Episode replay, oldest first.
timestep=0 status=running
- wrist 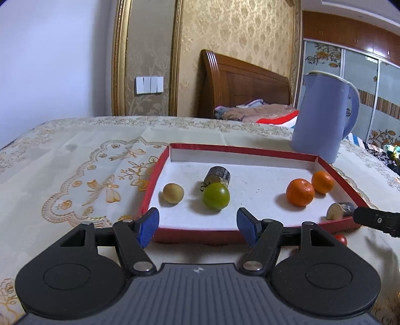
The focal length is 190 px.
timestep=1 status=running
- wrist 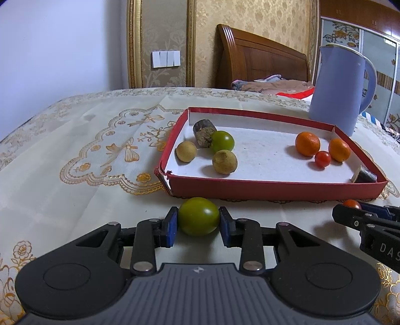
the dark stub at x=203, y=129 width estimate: 3 cm
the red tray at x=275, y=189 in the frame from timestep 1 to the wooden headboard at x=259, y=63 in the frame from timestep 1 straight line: 149 cm
